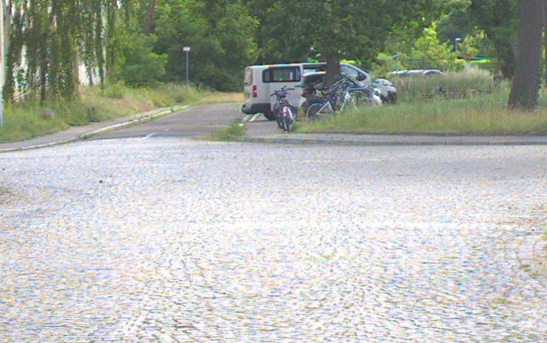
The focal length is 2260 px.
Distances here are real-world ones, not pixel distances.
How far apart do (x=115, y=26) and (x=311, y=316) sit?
2592 inches

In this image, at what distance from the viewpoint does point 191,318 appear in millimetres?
14151

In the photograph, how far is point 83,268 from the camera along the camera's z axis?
17.9m

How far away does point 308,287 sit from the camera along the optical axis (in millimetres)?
15992

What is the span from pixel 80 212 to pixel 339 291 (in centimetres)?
991

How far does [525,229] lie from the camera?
21.9 m

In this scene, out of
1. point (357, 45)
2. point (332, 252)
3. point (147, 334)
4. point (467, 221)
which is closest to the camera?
point (147, 334)

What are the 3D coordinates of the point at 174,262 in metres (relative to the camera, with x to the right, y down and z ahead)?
(-0.80, 0.72, 18.35)

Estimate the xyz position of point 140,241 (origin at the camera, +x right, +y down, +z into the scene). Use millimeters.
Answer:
(-1222, 637, 20923)

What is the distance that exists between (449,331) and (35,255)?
712 centimetres

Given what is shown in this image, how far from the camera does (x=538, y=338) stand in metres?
12.9

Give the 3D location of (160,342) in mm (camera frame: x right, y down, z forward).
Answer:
(-641, 955, 12872)

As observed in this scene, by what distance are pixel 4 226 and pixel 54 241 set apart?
97.4 inches

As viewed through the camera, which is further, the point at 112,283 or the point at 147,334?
the point at 112,283

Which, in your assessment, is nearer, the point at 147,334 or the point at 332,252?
the point at 147,334

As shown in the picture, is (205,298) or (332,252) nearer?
(205,298)

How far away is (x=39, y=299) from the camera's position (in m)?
15.7

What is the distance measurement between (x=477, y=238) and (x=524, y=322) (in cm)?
688

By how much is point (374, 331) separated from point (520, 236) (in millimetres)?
7935

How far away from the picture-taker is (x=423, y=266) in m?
17.7

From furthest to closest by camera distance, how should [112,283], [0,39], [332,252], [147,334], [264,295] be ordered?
[0,39] > [332,252] > [112,283] > [264,295] > [147,334]

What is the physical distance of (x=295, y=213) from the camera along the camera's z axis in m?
23.9

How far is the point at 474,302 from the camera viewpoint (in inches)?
586
